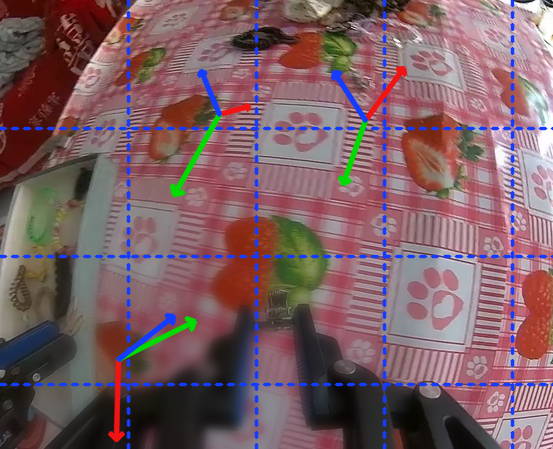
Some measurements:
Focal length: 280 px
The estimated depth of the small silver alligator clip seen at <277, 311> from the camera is 5.0 inches.
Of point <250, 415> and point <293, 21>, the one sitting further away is point <293, 21>.
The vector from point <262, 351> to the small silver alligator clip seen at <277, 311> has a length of 3.4 inches.
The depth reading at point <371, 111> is 9.3 inches.
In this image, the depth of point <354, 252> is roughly 8.0 inches.
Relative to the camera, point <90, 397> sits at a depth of 7.7 inches.
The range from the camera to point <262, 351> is 7.6 inches.
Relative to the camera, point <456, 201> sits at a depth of 7.7 inches.
